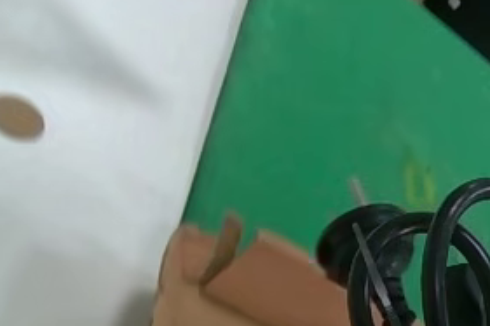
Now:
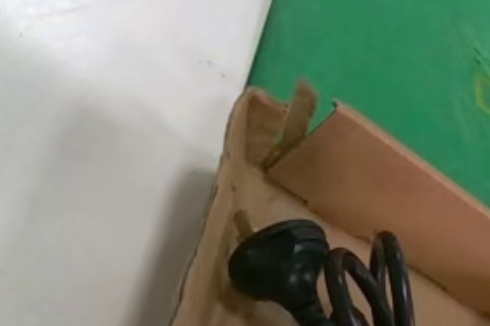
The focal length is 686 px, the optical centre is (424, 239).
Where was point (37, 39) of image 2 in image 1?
out of view
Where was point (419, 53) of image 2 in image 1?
[351, 153]
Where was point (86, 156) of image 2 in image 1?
[39, 292]
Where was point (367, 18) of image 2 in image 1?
[300, 127]
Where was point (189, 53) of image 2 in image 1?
[132, 184]
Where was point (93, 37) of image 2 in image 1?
[45, 183]
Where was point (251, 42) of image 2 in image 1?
[191, 166]
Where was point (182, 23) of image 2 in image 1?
[126, 158]
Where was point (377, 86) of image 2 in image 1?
[309, 191]
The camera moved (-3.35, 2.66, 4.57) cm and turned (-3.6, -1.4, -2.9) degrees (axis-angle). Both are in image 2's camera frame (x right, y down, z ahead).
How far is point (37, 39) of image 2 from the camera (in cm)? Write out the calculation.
Match in image 1: out of view, so can't triangulate
Depth: about 25.3 cm
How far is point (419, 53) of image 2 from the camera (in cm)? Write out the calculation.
Match in image 1: (351, 153)
Lens distortion: small
Corrected for the turn = (351, 153) rotated by (3.6, 1.4, 2.9) degrees = (373, 106)
Disparity in y = 106 - 53 = 53 px
Pixels from centre = 106 - 239 = -133 px
Depth = (focal length * move down - pixels from centre * move ahead) / disparity = (686 * 2.66 - (-133) * 4.57) / 53 = (1824.76 - (-607.81)) / 53 = 2432.57 / 53 = 45.9 cm
